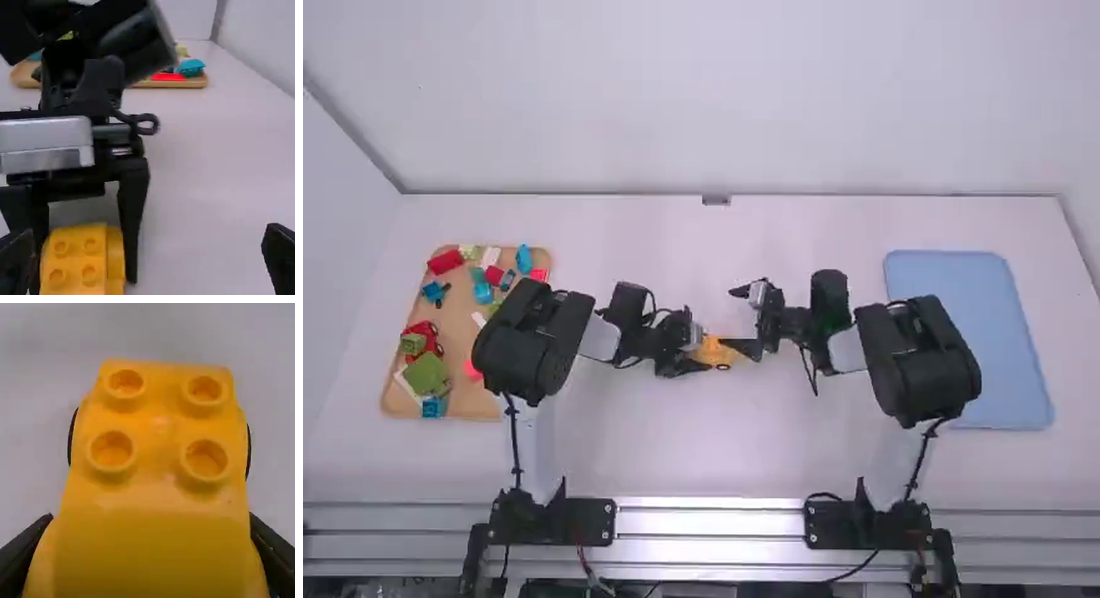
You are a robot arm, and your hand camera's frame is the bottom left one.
How close are the fingertips to the yellow taxi at (160, 496), distance-wise?
[A] 3.7 in [B] 1.7 in [C] 5.4 in [D] 2.5 in
B
